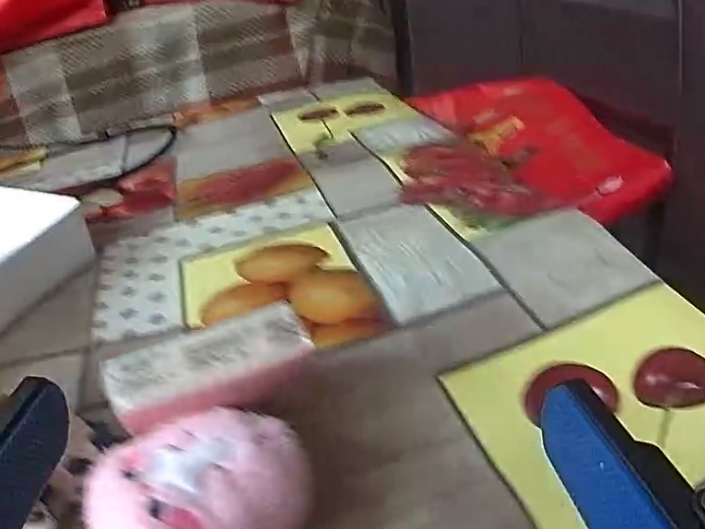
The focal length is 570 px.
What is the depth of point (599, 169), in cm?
55.0
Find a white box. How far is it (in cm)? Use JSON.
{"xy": [17, 206], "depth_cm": 38.3}
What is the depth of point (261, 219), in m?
0.379
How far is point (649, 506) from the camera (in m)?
0.064
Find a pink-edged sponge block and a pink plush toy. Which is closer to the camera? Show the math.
Pink-edged sponge block: pixel (210, 363), depth: about 18.6 cm
Pink plush toy: pixel (201, 506), depth: about 14.2 cm
Compare the depths: 14.2 < 18.6
Closer to the camera: pink plush toy
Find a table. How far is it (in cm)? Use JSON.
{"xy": [496, 257], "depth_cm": 28.4}
